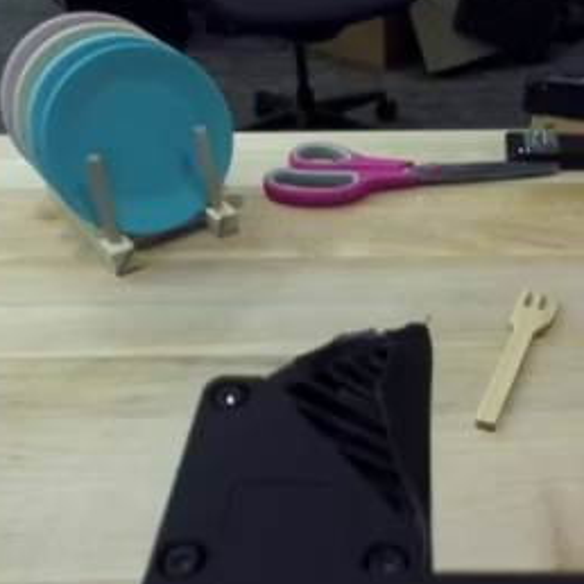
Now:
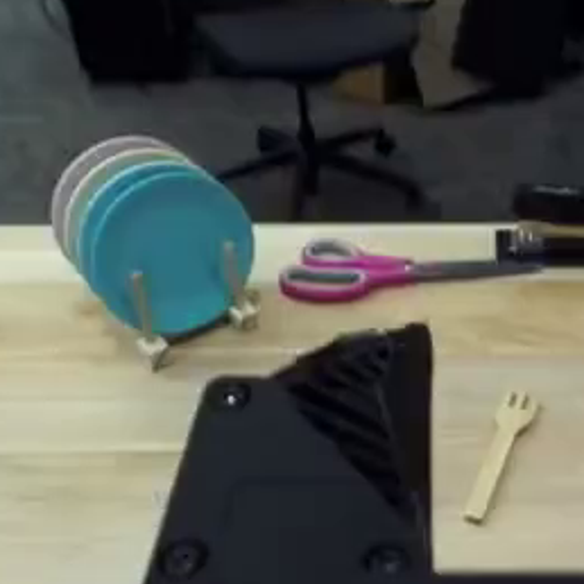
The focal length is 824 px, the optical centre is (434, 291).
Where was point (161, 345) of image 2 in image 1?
[127, 245]
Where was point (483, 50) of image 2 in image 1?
[486, 10]
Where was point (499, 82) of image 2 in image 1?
[503, 46]
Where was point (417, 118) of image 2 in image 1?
[419, 83]
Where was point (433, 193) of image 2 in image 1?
hidden
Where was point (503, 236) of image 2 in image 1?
[514, 138]
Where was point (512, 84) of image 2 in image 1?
[517, 48]
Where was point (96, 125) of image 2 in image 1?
hidden
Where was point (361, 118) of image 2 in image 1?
[361, 83]
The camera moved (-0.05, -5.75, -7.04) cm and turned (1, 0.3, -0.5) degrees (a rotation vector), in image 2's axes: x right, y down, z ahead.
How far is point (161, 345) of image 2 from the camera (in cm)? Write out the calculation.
Same point in image 1: (127, 245)
Lens distortion: small
With the camera's turn undone = (127, 245) rotated by (-1, -0.3, 0.5) degrees = (123, 257)
Disparity in y = 257 - 345 = -88 px
Pixels from centre = 257 - 291 = -34 px
Depth = (focal length * move down - pixels from centre * move ahead) / disparity = (824 * (-5.75) - (-34) * (-7.04)) / (-88) = (-4738 - 239.36) / (-88) = -4977.36 / (-88) = 56.6 cm
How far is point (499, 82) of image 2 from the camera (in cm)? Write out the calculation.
Same point in image 1: (503, 46)
Lens distortion: small
With the camera's turn undone = (503, 46) rotated by (-1, -0.3, 0.5) degrees = (500, 62)
Disparity in y = 62 - 82 = -20 px
Pixels from centre = 62 - 291 = -229 px
Depth = (focal length * move down - pixels from centre * move ahead) / disparity = (824 * (-5.75) - (-229) * (-7.04)) / (-20) = (-4738 - 1612.16) / (-20) = -6350.16 / (-20) = 317.5 cm
